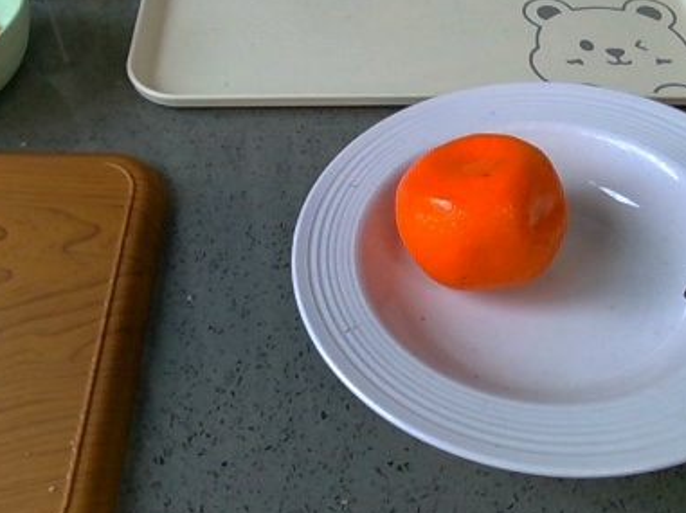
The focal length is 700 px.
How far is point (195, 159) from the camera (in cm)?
40.0
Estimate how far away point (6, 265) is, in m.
0.336
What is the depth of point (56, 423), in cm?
28.2
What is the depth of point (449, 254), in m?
0.300
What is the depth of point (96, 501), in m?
0.275
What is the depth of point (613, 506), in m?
0.288
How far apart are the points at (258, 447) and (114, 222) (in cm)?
13.1
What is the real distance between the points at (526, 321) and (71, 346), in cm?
20.2
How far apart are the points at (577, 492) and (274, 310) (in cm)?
15.3
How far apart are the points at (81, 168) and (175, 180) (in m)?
0.051
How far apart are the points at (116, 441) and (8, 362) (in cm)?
5.9
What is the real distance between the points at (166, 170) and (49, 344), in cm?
11.8
